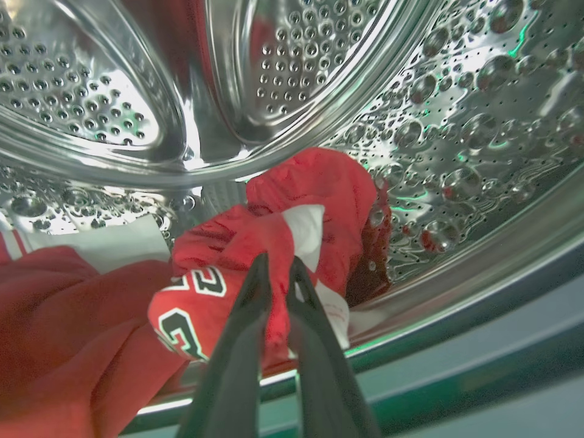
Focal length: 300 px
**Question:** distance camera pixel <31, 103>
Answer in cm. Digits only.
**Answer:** 24.2

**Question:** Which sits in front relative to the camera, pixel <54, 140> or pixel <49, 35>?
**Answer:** pixel <49, 35>

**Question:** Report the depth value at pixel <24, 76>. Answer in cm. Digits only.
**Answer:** 22.7

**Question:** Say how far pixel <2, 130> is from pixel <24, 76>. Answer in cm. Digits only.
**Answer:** 5.2

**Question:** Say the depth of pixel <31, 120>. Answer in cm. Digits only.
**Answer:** 24.8

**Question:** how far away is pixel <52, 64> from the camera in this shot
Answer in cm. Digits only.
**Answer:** 23.1

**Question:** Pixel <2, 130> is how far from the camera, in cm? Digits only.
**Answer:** 23.8

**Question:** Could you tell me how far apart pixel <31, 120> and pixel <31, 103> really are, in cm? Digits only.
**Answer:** 1.5

